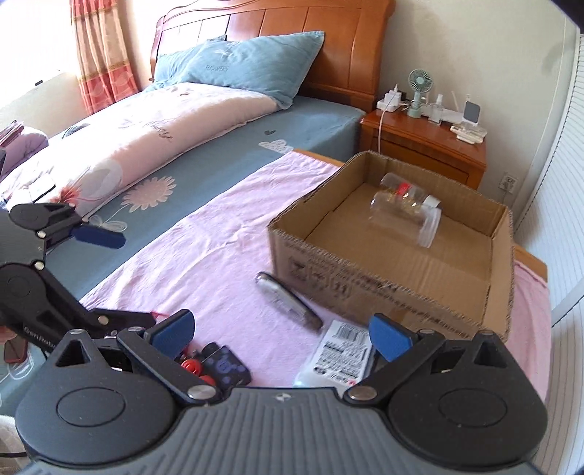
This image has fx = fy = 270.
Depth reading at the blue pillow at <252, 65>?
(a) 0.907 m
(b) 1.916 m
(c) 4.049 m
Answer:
(a)
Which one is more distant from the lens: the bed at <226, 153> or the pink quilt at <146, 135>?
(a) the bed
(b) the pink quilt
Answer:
(a)
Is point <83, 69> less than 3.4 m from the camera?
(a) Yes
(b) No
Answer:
(a)
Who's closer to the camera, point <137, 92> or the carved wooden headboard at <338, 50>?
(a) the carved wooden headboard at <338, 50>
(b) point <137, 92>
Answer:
(a)
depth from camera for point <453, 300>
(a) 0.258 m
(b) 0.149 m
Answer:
(a)
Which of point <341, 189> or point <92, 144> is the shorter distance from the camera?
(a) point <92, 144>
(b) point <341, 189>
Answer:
(b)
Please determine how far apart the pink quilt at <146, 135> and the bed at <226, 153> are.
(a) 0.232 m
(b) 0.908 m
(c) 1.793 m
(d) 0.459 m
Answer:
(a)
